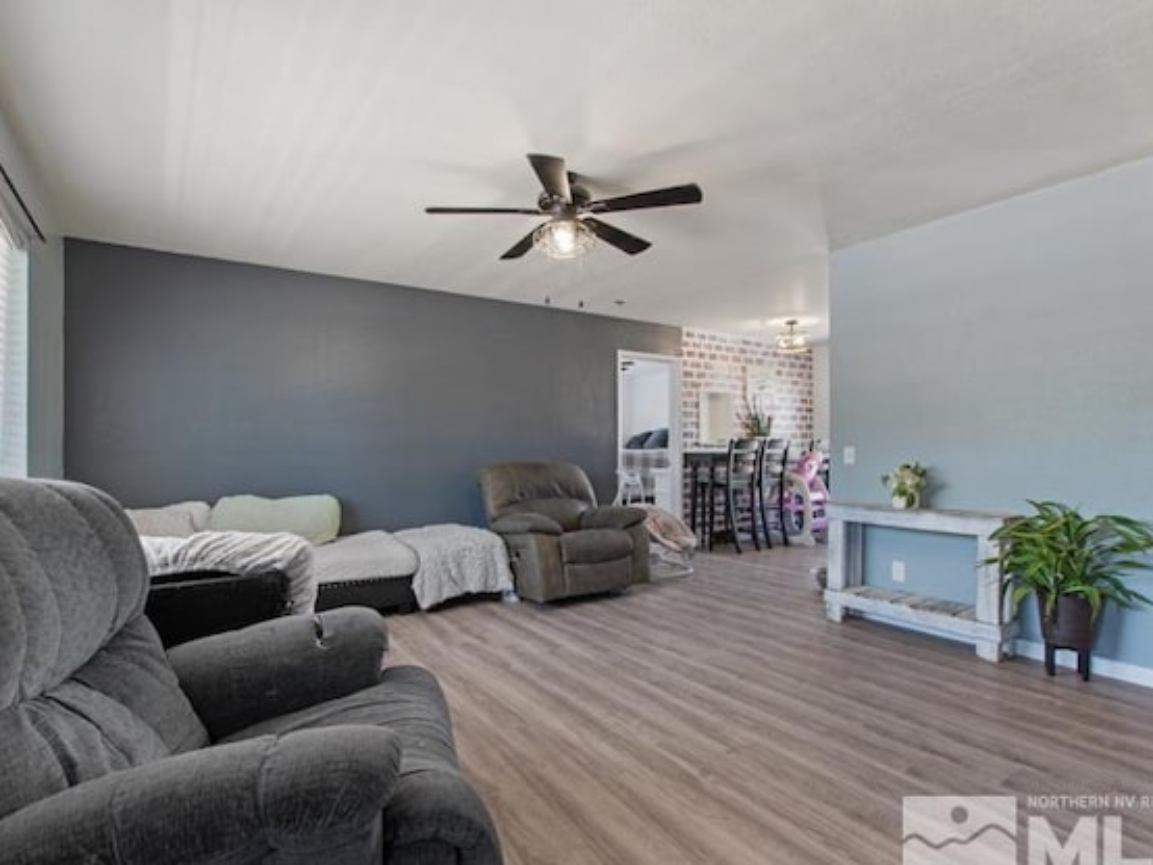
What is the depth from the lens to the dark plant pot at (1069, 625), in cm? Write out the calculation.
Edges: (1040, 622), (1100, 622)
True span across the line of sight: about 27.9 cm
Apparent span = 1100 - 1040 = 60 px
Focal length: about 600 px
Distance = focal length * true span / apparent span = 600 * 27.9 / 60 = 279.0 cm
